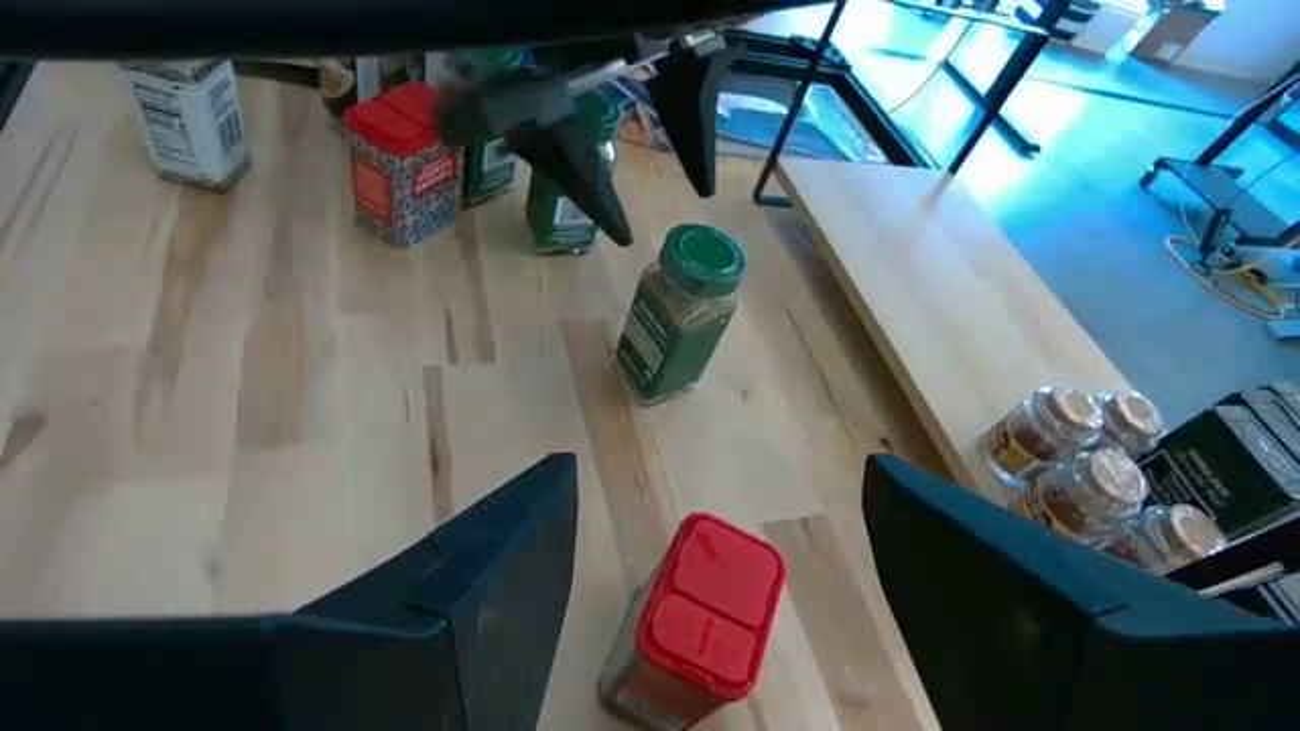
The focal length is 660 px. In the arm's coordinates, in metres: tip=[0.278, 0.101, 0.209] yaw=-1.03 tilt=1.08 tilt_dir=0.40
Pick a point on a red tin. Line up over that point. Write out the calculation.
Red tin: pixel (701, 612)
Spot straight below the gripper: below the picture
Offset right in the picture ≈ 0.042 m
Offset up in the picture ≈ 0.033 m
Picture right, in the arm's axes = (cos(yaw), sin(yaw)) = (cos(-1.03), sin(-1.03)) = (0.515, -0.857)
Picture up, in the arm's axes = (-sin(yaw), cos(yaw)) = (0.857, 0.515)
Move = offset right × picture right + offset up × picture up = 0.042 × (0.515, -0.857) + 0.033 × (0.857, 0.515) = (0.050, -0.019) m
New position = tip + move = (0.278, 0.101) + (0.050, -0.019) = (0.328, 0.082) m
Distance to move = √(0.050² + (-0.019)²) = 0.053 m
Lined up to begin with (within 0.02 m)? 0.053 ≥ 0.02, so no
